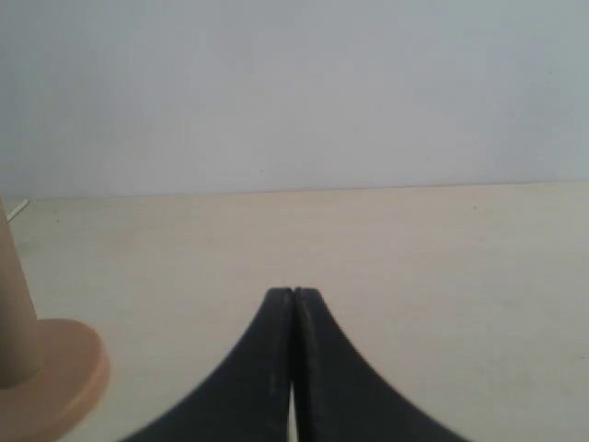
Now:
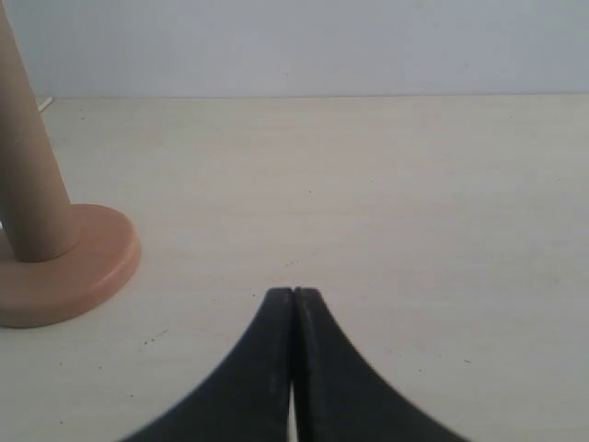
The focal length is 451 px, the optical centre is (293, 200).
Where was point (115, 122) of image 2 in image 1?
[88, 224]
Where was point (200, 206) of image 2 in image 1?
[172, 313]
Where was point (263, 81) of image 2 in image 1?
[235, 178]
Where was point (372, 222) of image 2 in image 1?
[345, 322]
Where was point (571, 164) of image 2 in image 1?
[529, 253]
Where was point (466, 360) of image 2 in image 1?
out of view
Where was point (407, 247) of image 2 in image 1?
[380, 348]
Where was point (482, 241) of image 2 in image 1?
[452, 339]
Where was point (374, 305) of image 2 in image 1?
hidden
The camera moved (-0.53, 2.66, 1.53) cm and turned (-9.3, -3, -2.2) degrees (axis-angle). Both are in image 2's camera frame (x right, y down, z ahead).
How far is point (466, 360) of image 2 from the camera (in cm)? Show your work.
In image 1: out of view, so can't triangulate
Estimated depth ≈ 30.6 cm
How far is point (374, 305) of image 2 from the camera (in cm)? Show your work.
In image 1: hidden, so can't triangulate
Estimated depth ≈ 34.5 cm
